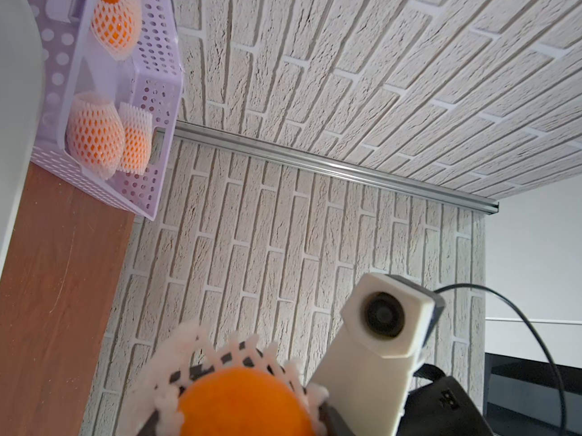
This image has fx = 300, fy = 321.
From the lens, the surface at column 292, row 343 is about 71.3 cm away.
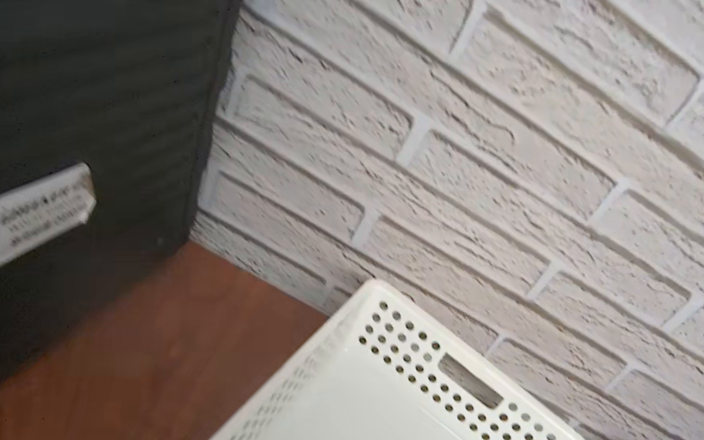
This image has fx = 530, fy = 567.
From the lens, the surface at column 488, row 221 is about 49.8 cm away.
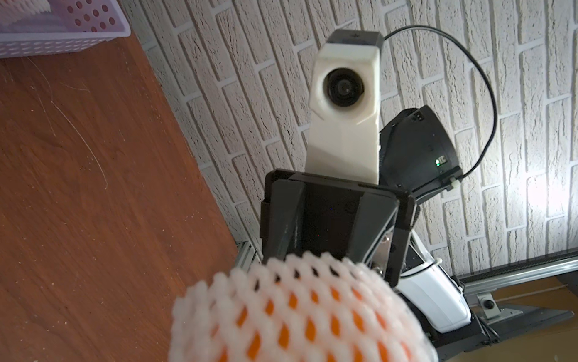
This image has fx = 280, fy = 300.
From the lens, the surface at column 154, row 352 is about 38.7 cm away.
